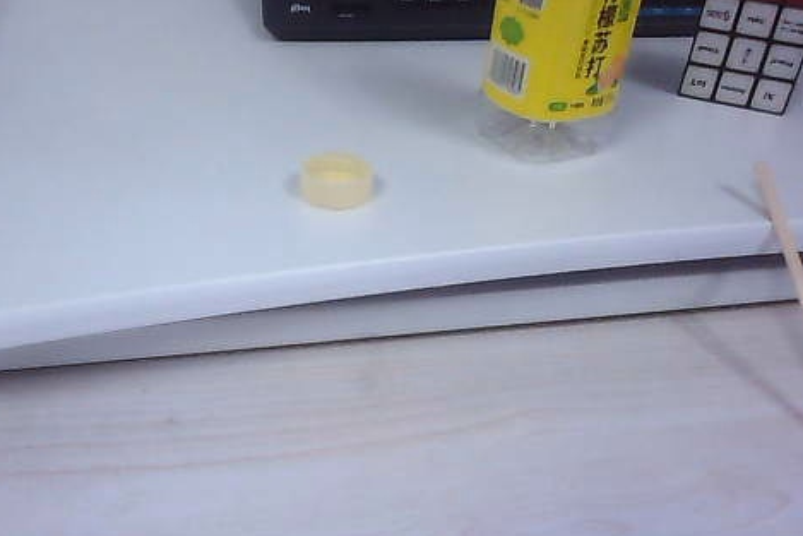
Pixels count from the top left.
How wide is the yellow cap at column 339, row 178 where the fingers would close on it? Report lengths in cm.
3.3 centimetres, roughly.

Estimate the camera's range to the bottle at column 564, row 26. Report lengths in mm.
Looks like 337 millimetres.

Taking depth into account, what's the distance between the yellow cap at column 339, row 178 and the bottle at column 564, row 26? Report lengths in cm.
11.8 centimetres

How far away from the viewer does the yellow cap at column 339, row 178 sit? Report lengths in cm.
Close to 33.6 centimetres.

